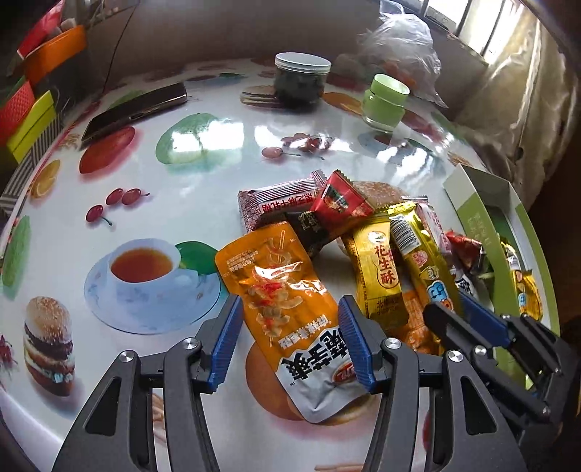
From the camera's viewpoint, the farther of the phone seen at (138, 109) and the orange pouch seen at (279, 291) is the phone.
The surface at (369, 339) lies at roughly 7.8 centimeters from the camera.
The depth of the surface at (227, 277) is 12.8 centimeters.
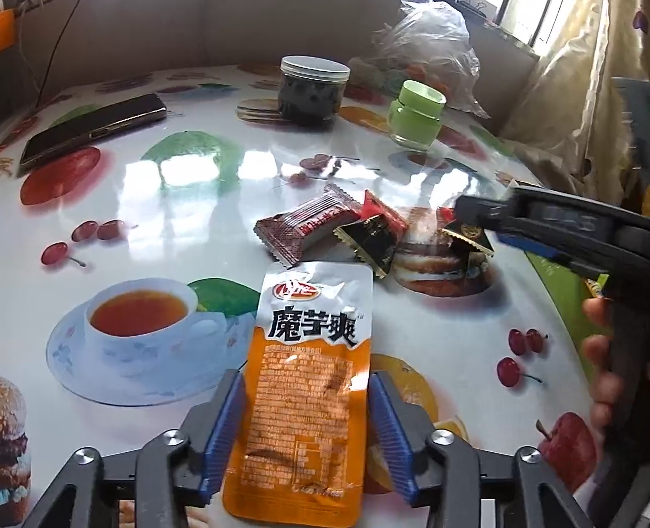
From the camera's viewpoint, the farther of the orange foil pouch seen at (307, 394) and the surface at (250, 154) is the surface at (250, 154).
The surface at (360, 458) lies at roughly 9.8 centimeters from the camera.
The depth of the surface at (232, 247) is 16.8 centimeters.
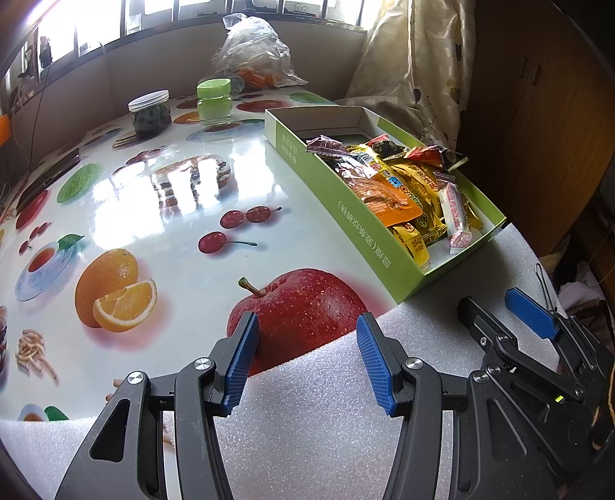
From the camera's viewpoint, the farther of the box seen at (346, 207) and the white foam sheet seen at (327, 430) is the box.
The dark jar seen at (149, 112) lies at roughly 24.9 centimeters from the camera.
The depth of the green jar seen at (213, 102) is 26.5 centimeters.
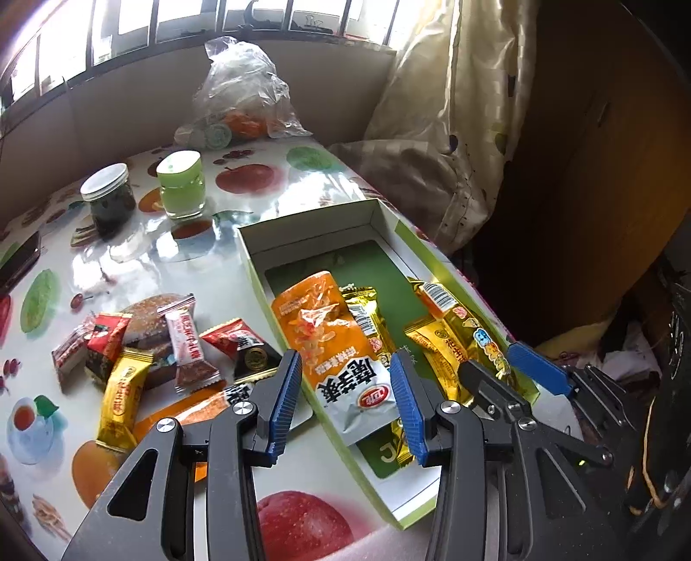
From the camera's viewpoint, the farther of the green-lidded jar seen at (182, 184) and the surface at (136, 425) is the green-lidded jar seen at (182, 184).
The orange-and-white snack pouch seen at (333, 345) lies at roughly 17.5 centimeters from the camera.
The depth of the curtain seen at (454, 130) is 45.3 centimeters.
